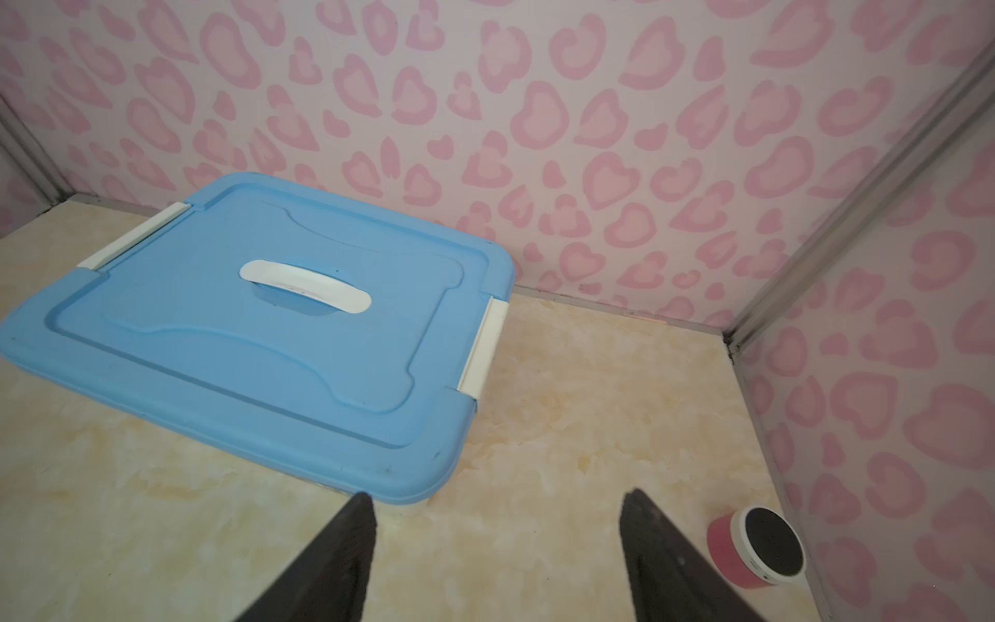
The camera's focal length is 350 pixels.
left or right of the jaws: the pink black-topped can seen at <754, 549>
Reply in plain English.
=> In this image, the pink black-topped can seen at <754, 549> sits on the gripper's right.
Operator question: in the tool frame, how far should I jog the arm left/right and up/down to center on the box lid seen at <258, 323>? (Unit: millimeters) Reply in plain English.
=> The sideways and vertical offset from the gripper's axis to the box lid seen at <258, 323> is 176 mm to the left and 38 mm down.
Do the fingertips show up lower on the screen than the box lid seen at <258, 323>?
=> Yes.
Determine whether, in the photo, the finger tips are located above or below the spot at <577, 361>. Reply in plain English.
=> In the photo, the finger tips are below the spot at <577, 361>.
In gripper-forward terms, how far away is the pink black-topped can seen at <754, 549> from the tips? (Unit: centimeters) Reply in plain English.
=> Looking down the gripper's axis, the fingertips are behind the pink black-topped can seen at <754, 549> by 13.3 cm.
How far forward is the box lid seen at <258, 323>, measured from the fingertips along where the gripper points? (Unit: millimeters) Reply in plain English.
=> Measured along the approach axis, the fingertips are short of the box lid seen at <258, 323> by 173 mm.
